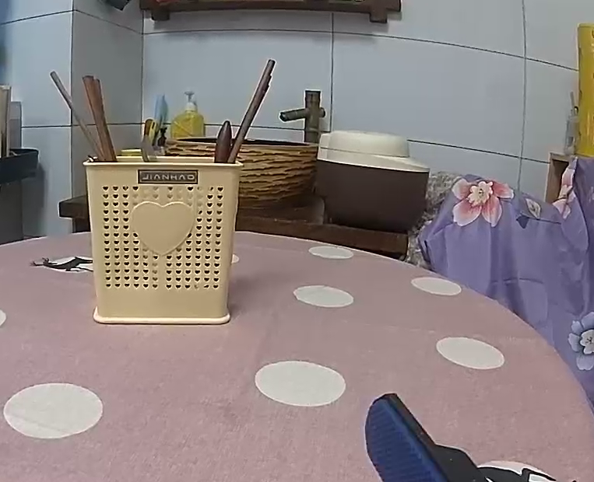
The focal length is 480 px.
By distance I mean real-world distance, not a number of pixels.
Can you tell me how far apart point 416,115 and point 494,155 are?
26.6 centimetres

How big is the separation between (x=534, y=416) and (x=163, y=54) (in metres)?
1.400

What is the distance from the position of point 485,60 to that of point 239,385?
1281mm

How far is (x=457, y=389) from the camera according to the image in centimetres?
37.3

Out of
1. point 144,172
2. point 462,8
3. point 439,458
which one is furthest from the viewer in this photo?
point 462,8

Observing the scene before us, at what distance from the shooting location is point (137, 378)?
34.0 cm

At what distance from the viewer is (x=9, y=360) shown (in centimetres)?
33.2

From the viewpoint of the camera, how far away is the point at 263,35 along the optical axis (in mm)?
1334

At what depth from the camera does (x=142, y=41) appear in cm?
137.2

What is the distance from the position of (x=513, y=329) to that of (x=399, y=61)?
1.010m

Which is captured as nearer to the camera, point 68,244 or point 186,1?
point 68,244

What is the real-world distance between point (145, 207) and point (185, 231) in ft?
0.140

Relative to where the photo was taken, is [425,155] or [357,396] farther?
[425,155]

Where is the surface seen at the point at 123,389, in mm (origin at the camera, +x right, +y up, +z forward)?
(-124, -110, 321)

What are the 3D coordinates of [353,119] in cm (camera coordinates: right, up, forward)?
(17.5, 35.0, 136.4)

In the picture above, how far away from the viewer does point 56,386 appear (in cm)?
30.9

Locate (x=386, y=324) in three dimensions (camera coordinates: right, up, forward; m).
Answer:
(0.097, -0.086, 0.498)

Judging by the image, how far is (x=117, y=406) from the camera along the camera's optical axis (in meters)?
0.300

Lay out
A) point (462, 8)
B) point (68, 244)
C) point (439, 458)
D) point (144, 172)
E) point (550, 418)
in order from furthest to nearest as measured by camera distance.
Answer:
point (462, 8)
point (68, 244)
point (144, 172)
point (550, 418)
point (439, 458)

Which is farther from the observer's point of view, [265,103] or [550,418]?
[265,103]

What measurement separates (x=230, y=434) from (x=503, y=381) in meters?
0.251

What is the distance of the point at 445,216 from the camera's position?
948 mm

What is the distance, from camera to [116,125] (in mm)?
1274
